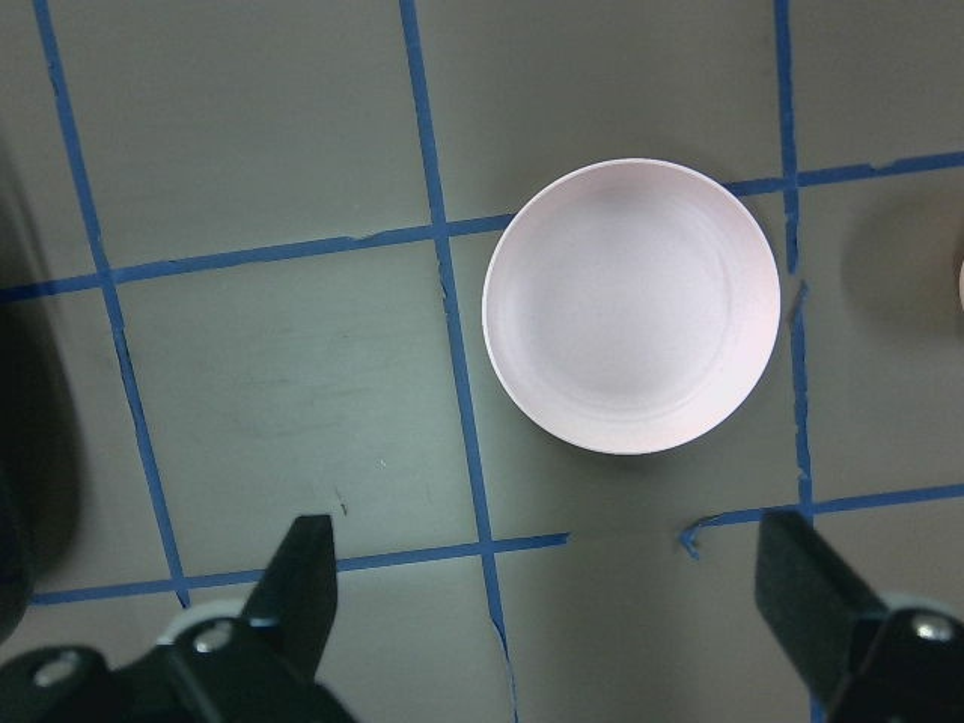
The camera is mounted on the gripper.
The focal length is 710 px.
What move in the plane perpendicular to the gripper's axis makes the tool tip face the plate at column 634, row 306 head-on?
3.1 inches to the right, 0.2 inches up
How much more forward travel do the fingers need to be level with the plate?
13.3 inches
